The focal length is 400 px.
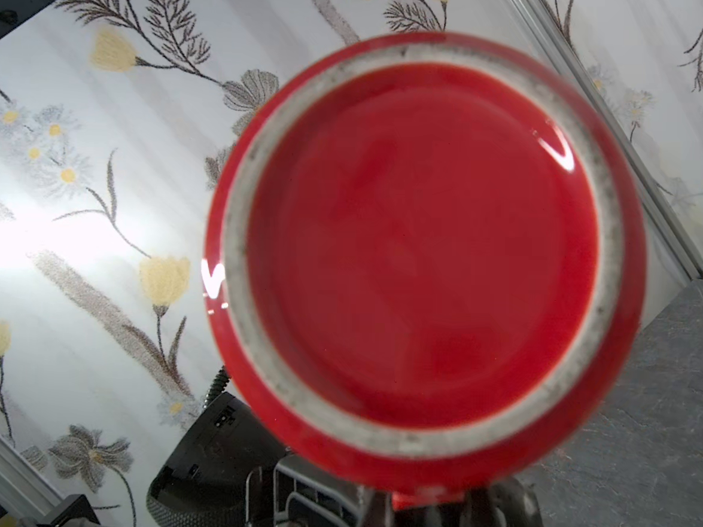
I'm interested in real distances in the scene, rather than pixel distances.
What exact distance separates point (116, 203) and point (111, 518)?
446 millimetres

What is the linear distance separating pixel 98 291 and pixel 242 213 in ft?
2.29

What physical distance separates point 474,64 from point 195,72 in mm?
683

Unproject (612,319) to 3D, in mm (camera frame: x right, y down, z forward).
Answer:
(44, 9, 62)

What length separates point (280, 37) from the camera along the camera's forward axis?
659 mm

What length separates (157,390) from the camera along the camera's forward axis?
2.263 ft

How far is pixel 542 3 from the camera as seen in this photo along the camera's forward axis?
61.9cm

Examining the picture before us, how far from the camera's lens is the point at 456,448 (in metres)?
0.06

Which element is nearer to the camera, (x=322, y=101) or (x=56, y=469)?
(x=322, y=101)

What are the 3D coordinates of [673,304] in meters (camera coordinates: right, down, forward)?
(0.564, 0.069, 0.620)

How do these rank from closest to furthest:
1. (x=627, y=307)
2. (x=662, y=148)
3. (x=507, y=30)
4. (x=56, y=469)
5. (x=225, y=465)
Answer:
(x=627, y=307)
(x=225, y=465)
(x=662, y=148)
(x=507, y=30)
(x=56, y=469)

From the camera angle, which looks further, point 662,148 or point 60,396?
point 60,396

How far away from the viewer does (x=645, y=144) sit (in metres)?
0.61

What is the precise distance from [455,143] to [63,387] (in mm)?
772

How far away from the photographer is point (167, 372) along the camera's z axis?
689 mm

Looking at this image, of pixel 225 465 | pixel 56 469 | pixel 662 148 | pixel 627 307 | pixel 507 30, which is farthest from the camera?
pixel 56 469

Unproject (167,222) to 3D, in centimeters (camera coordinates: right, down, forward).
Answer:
(-26.9, -5.8, 67.6)

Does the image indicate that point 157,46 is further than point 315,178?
Yes

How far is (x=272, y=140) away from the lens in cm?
7.6

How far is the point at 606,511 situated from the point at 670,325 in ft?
1.06

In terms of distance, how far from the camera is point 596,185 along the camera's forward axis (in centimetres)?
6.4

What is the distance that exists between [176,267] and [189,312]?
0.221ft

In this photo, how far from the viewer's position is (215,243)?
76mm
